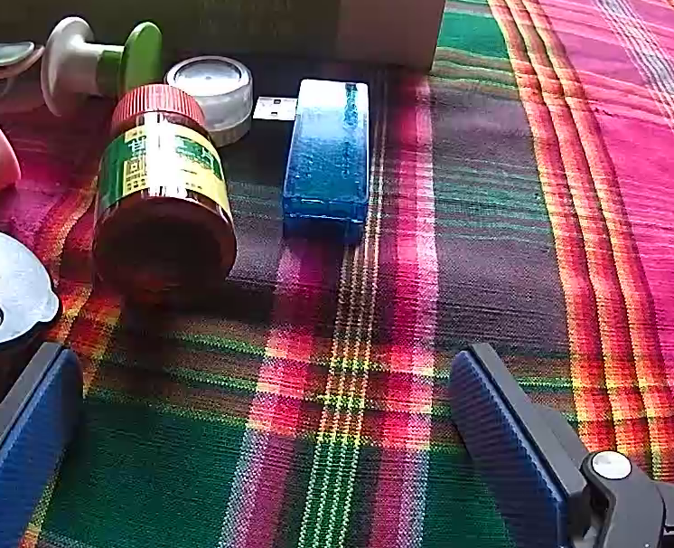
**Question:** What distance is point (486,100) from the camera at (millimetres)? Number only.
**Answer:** 192

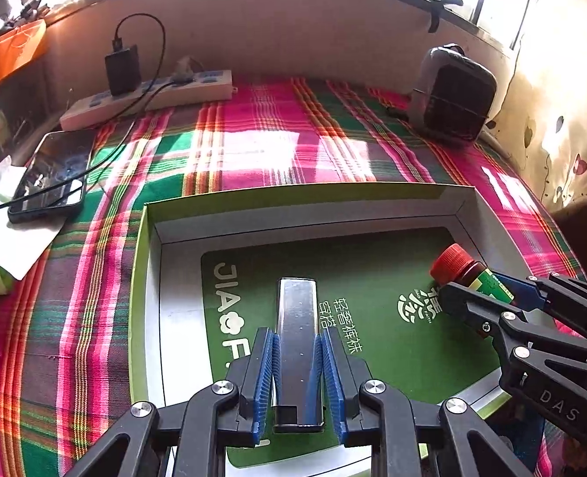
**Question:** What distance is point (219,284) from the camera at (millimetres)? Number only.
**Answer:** 144

